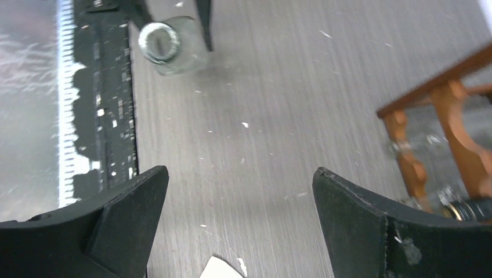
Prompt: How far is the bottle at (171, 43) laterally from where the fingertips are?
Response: 48 millimetres left, roughly.

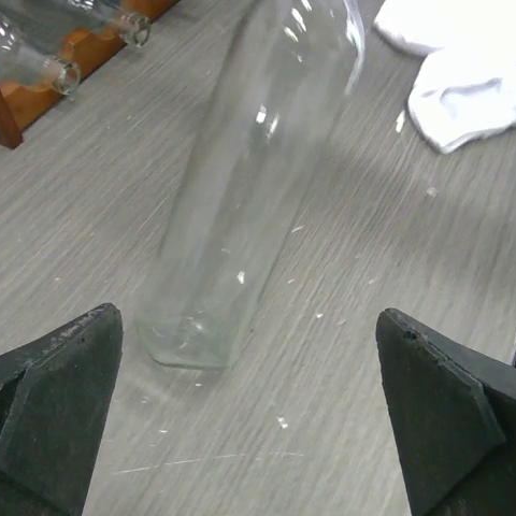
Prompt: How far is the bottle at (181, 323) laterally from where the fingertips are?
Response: 48 millimetres left, roughly.

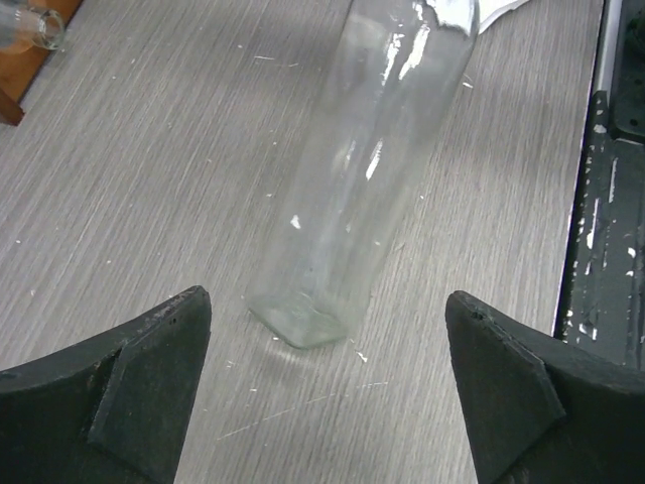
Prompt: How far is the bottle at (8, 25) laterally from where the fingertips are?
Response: 250 millimetres left, roughly.

